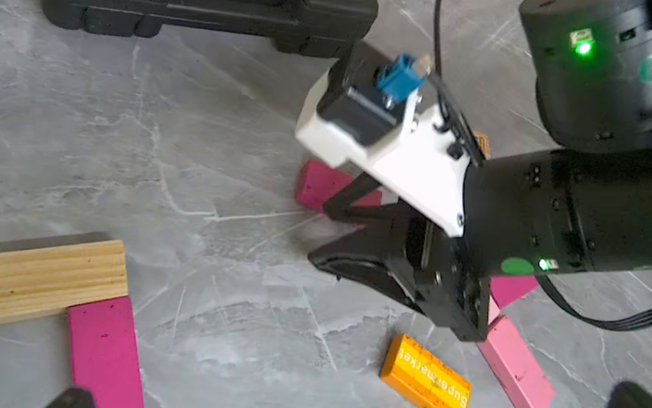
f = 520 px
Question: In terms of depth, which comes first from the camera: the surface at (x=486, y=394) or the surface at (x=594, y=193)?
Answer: the surface at (x=594, y=193)

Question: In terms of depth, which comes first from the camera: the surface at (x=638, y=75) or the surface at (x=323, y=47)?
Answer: the surface at (x=638, y=75)

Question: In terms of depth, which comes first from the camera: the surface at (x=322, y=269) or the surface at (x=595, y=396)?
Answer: the surface at (x=322, y=269)

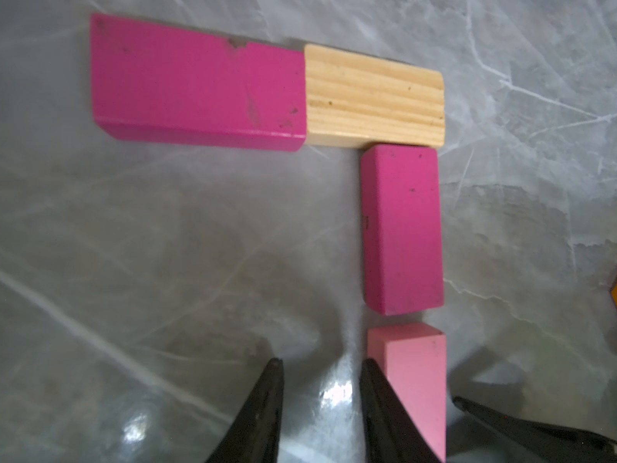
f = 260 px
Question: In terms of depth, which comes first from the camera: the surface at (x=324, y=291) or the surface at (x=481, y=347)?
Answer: the surface at (x=324, y=291)

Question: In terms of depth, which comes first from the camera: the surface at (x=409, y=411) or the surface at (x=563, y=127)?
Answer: the surface at (x=409, y=411)

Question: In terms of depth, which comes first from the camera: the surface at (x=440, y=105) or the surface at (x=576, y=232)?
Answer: the surface at (x=440, y=105)

